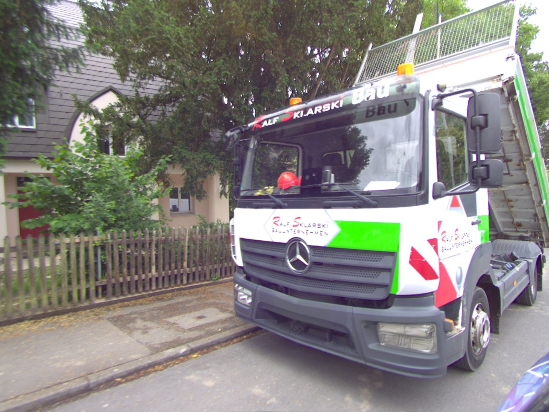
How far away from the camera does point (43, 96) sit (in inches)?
173

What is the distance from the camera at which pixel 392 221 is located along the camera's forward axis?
252cm

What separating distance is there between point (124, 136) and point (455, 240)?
7.74 metres

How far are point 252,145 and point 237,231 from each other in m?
1.02

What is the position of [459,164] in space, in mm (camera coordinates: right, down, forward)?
(1768, -377, 3294)

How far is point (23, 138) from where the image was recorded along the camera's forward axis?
1089 centimetres

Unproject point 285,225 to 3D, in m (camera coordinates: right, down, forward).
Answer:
(0.11, 0.17, 3.20)

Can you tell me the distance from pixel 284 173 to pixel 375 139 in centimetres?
145

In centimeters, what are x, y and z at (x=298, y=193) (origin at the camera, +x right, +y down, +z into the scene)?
(22, -11, 314)

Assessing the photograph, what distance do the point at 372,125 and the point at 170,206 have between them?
11.8 meters

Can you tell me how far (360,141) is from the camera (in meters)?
4.27

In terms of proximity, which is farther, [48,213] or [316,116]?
[48,213]

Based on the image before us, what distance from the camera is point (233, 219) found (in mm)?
3879

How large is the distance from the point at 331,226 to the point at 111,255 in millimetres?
3484

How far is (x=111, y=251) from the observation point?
15.9 ft

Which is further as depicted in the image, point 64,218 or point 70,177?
point 70,177

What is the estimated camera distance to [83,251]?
4597 millimetres

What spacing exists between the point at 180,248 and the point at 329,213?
11.3 ft

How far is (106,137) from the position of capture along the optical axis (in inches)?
318

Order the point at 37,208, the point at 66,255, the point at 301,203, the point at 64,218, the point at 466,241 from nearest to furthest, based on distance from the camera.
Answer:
1. the point at 301,203
2. the point at 66,255
3. the point at 64,218
4. the point at 37,208
5. the point at 466,241

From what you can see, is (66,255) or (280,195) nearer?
(280,195)

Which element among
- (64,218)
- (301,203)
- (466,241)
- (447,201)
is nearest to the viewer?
(447,201)

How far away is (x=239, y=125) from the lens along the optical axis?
378 cm
